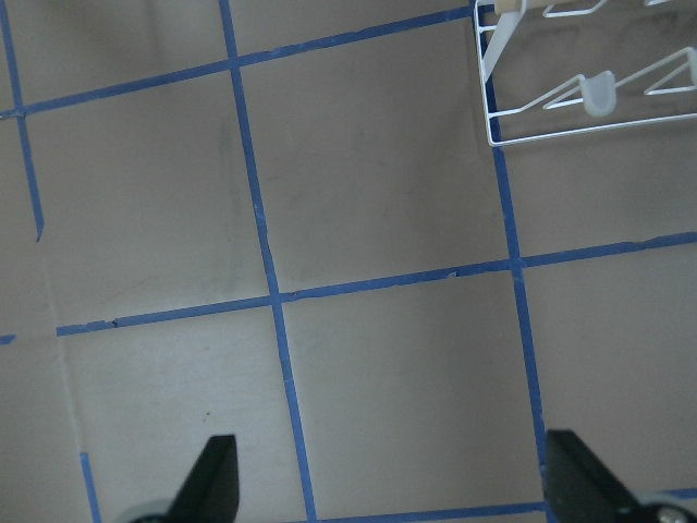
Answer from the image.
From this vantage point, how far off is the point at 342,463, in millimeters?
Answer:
515 millimeters
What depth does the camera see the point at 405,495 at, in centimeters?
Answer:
50.8 centimeters
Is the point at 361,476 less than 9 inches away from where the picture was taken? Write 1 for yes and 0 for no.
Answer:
0
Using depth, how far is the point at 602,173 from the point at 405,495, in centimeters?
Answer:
36.3 centimeters
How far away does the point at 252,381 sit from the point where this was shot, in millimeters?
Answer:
523 millimeters
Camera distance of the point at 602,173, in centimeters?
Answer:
46.1 centimeters
